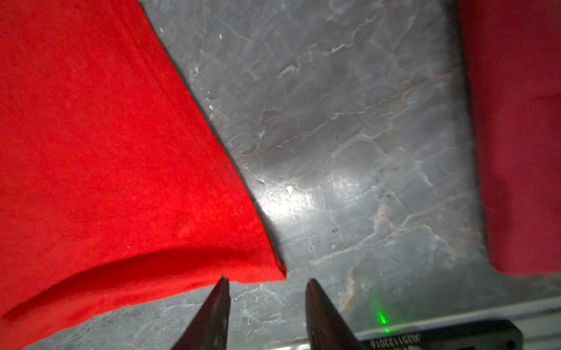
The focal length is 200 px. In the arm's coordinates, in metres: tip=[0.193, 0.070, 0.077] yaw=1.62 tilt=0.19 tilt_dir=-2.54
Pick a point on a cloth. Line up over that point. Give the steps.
Cloth: at (129, 219)
Where the gripper would land: (276, 212)
Offset right in the image ~ -0.129 m
Offset up in the image ~ -0.012 m
Image right, in the arm's axes = (cos(yaw), sin(yaw)) = (cos(1.62), sin(1.62)) = (-0.049, 0.999)
Image up, in the arm's axes = (-sin(yaw), cos(yaw)) = (-0.999, -0.049)
Move = offset right * image right + offset up * image up = -0.129 * (-0.049, 0.999) + (-0.012) * (-0.999, -0.049) = (0.018, -0.128) m
Goal = tip + move = (0.193, 0.070) + (0.018, -0.128) = (0.211, -0.058) m
Length of the move = sqrt(0.018**2 + (-0.128)**2) = 0.129 m
Already lined up (within 0.02 m)? 0.129 >= 0.02, so no
